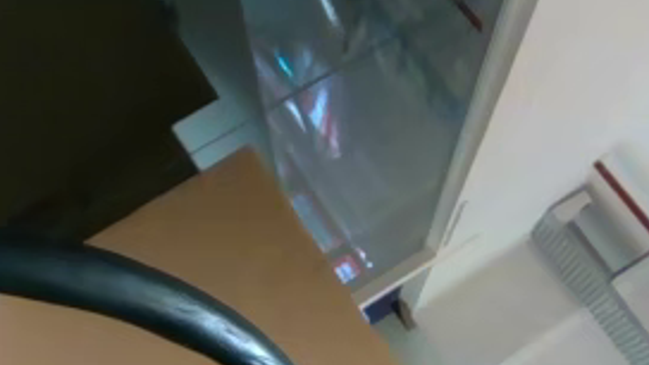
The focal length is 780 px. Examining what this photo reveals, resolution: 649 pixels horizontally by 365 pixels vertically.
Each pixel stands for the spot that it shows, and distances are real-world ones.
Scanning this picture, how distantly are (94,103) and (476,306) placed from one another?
2.78 m

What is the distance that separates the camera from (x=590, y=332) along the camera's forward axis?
359.0 centimetres

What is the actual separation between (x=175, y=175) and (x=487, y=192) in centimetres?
144.1

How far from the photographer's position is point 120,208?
111.3 cm

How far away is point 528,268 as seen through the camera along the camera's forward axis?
369.6 centimetres

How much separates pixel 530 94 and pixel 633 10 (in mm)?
281

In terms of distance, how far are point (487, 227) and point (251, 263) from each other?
198.5cm

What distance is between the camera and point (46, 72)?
3.905 feet

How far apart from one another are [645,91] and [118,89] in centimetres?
187.7

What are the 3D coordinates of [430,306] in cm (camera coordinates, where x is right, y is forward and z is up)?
(49.7, 366.7, -58.0)

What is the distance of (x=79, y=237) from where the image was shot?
110.7 cm

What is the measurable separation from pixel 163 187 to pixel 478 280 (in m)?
2.76

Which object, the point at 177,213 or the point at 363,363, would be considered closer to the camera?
the point at 363,363

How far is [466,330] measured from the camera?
11.897ft

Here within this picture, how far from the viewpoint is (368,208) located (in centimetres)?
250.4

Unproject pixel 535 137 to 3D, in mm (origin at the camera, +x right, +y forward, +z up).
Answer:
(584, 2151, 127)

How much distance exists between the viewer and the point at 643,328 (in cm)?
336.1

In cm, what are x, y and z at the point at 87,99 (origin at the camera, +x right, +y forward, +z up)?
(-36.5, 118.5, 12.9)

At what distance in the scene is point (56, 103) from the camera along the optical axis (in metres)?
1.17
